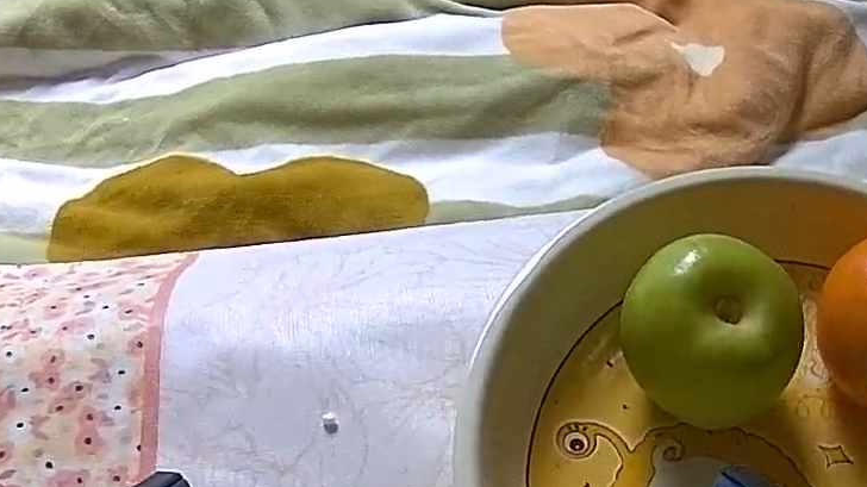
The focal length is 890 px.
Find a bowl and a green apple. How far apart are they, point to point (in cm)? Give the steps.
Bowl: pixel (580, 484), depth: about 24.4 cm
Green apple: pixel (712, 317), depth: about 22.4 cm
Offset across the image: about 5.7 cm
Depth offset = 24.4 - 22.4 = 2.0 cm
Distance = sqrt(offset across the image^2 + depth offset^2) = sqrt(5.7^2 + 2.0^2) = 6.0 cm
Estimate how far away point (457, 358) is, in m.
0.278
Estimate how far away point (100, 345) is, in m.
0.283
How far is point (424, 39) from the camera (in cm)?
62.0
